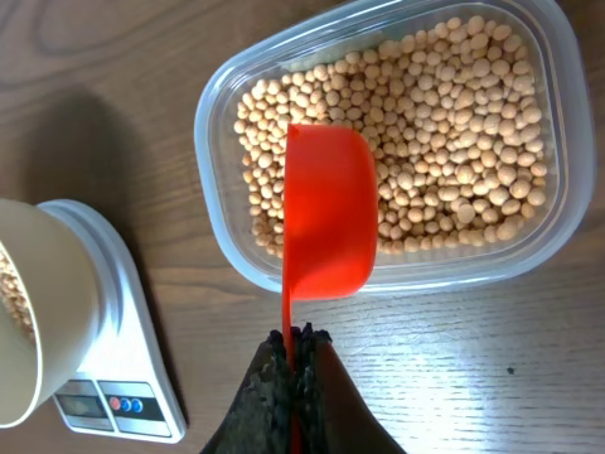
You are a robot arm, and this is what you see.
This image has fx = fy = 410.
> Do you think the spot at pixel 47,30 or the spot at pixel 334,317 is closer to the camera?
spot at pixel 334,317
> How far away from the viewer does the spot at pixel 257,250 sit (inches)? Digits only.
8.2
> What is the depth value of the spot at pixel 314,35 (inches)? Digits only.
6.8
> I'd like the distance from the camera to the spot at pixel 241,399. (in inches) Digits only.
2.9
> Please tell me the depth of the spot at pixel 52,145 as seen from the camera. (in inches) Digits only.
13.8
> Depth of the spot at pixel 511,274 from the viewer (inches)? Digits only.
6.1
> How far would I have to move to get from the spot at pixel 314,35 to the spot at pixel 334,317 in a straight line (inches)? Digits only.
6.7
